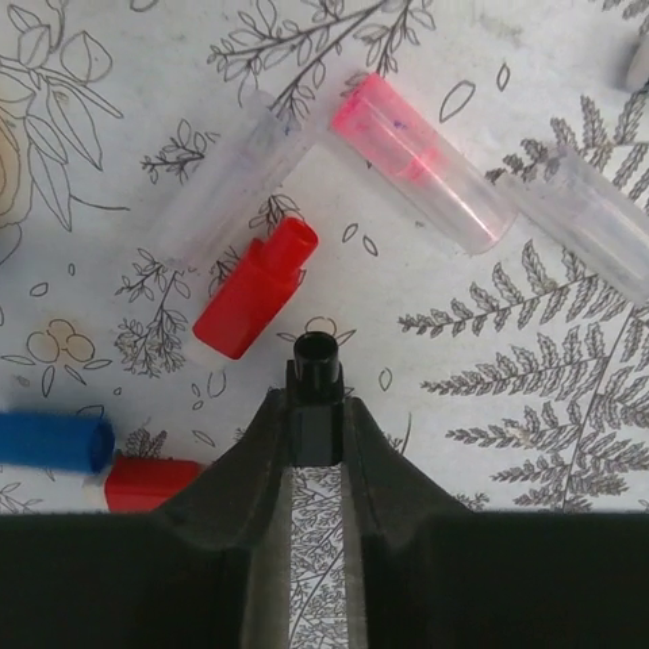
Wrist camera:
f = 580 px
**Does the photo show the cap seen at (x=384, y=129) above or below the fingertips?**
Above

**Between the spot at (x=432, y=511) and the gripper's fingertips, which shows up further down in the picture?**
The spot at (x=432, y=511)

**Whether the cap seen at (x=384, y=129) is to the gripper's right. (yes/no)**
Yes

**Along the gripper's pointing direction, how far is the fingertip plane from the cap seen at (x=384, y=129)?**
1.6 cm

